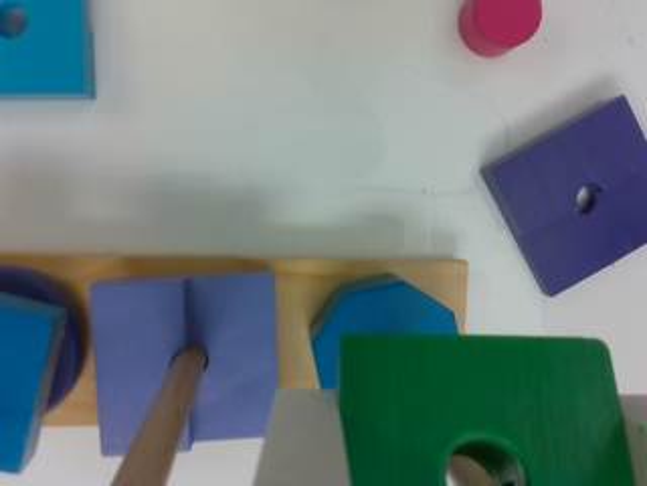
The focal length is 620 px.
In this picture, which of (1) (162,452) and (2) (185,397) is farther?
(2) (185,397)

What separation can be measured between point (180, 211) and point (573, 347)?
9.78 inches

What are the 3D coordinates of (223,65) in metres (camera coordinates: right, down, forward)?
(-0.052, -0.091, 0.321)

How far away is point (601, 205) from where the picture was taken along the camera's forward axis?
1.085 ft

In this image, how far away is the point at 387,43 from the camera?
326 millimetres

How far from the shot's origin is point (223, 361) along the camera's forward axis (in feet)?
0.938

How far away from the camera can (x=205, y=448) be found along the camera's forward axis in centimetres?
33.7

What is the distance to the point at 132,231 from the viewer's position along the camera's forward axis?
32.4 centimetres

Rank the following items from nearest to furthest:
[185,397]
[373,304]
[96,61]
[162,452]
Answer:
[162,452]
[185,397]
[373,304]
[96,61]

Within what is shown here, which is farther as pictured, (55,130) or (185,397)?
(55,130)

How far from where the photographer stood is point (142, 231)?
0.325 meters

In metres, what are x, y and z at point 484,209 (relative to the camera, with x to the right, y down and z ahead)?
(0.087, -0.018, 0.337)

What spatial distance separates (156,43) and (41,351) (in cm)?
16.2

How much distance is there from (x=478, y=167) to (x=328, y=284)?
0.104m

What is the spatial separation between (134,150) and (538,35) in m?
0.221

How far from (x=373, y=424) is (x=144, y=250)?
0.247 metres

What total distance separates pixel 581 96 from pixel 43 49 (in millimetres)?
275

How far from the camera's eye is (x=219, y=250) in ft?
1.078

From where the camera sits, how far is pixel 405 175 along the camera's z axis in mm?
332

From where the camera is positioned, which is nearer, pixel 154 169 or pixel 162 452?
pixel 162 452

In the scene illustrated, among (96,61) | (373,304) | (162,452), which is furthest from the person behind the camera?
(96,61)

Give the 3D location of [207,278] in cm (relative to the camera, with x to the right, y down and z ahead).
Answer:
(-5.3, 1.7, 28.3)

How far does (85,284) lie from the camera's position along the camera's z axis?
1.002ft
